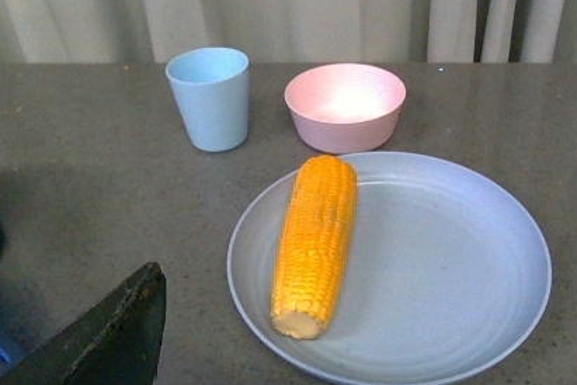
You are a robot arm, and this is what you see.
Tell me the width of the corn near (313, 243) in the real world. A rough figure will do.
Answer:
approximately 5 cm
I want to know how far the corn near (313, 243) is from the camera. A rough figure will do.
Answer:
approximately 38 cm
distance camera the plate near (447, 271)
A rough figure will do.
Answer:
approximately 41 cm
